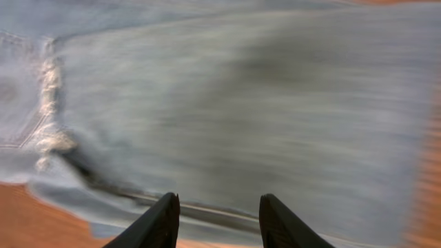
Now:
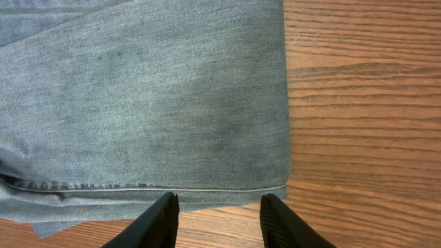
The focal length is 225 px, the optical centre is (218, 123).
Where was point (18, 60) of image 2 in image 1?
[127, 49]
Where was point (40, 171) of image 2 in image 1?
[118, 168]
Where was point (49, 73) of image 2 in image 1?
[156, 67]
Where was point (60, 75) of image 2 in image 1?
[168, 71]
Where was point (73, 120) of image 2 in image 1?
[169, 121]
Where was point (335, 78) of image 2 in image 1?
out of view
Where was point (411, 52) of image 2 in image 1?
out of view
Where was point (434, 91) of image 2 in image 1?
out of view
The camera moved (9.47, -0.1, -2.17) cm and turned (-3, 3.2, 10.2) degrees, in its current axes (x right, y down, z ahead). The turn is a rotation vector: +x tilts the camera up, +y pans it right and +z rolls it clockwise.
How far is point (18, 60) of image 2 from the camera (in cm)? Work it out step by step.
Match in image 1: (127, 49)
Lens distortion: small
With the camera's turn undone = (127, 49) rotated by (3, -3.2, -10.2) degrees = (97, 53)
Disparity in x = 97 − 18 = 79 px
Pixels from centre = 97 − 218 = -121 px
Depth = (focal length × move right − pixels from centre × move ahead) / disparity = (225 × 9.47 − (-121) × (-2.17)) / 79 = (2130.75 − 262.57) / 79 = 1868.18 / 79 = 23.6 cm
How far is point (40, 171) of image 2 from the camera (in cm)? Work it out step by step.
Match in image 1: (118, 168)
Lens distortion: small
With the camera's turn undone = (118, 168) rotated by (3, -3.2, -10.2) degrees = (113, 175)
Disparity in x = 113 − 40 = 73 px
Pixels from centre = 113 − 218 = -105 px
Depth = (focal length × move right − pixels from centre × move ahead) / disparity = (225 × 9.47 − (-105) × (-2.17)) / 73 = (2130.75 − 227.85) / 73 = 1902.9 / 73 = 26.1 cm
